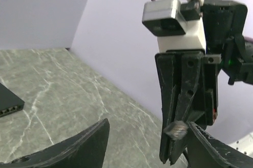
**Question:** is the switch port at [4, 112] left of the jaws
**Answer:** Yes

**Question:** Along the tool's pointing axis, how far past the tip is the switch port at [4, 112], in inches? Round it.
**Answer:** 7 inches

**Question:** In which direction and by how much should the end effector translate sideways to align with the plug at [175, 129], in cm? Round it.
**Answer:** 2 centimetres right

